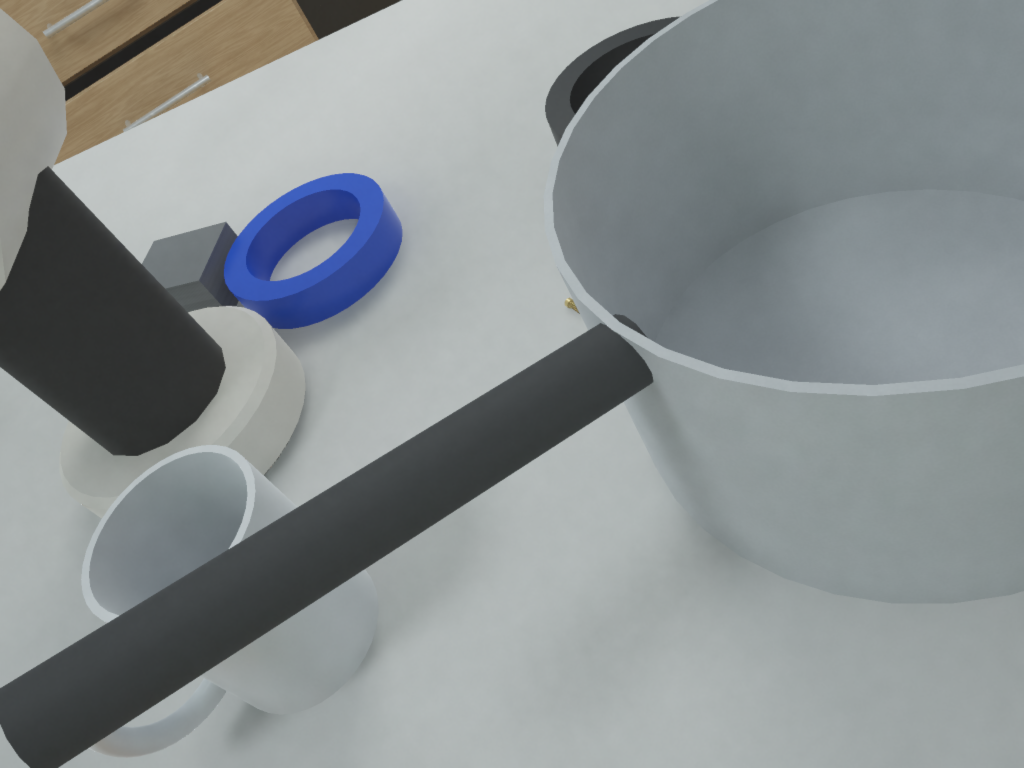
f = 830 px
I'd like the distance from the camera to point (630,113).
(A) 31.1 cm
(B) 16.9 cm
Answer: (A)
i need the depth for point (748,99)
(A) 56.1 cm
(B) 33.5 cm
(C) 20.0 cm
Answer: (B)
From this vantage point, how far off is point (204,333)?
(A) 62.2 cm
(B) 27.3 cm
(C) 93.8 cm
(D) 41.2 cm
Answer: (D)
